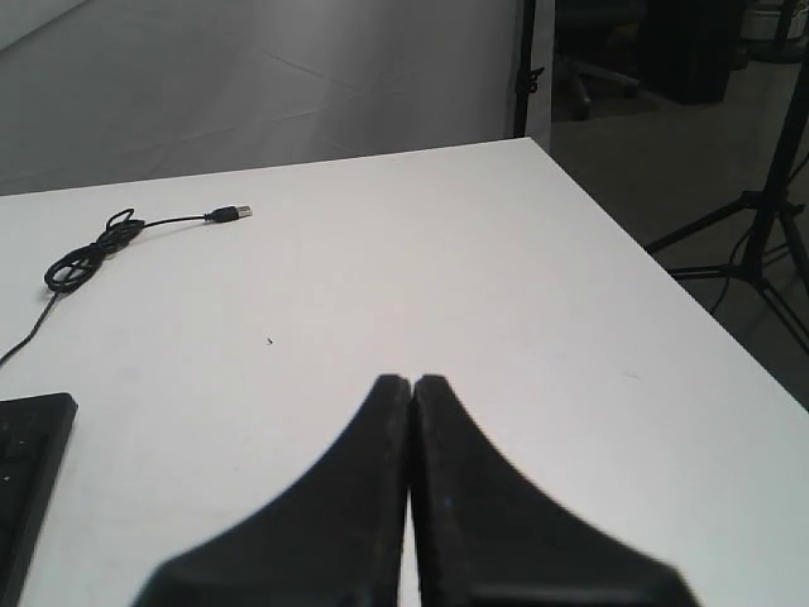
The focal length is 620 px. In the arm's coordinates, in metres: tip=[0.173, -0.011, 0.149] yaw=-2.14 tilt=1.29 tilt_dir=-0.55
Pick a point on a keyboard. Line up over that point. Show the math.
Keyboard: at (28, 481)
Spot straight below the gripper: below the picture
Offset right in the picture ≈ -0.184 m
Offset up in the picture ≈ 0.106 m
Picture right, in the arm's axes = (cos(yaw), sin(yaw)) = (cos(-2.14), sin(-2.14)) = (-0.539, -0.842)
Picture up, in the arm's axes = (-sin(yaw), cos(yaw)) = (0.842, -0.539)
Move = offset right * picture right + offset up * picture up = -0.184 * (-0.539, -0.842) + 0.106 * (0.842, -0.539) = (0.188, 0.098) m
Target = tip + move = (0.173, -0.011) + (0.188, 0.098) = (0.361, 0.087) m
Length of the move = sqrt(0.188^2 + 0.098^2) = 0.212 m
Lined up before moving (within 0.02 m)? 0.212 >= 0.02, so no
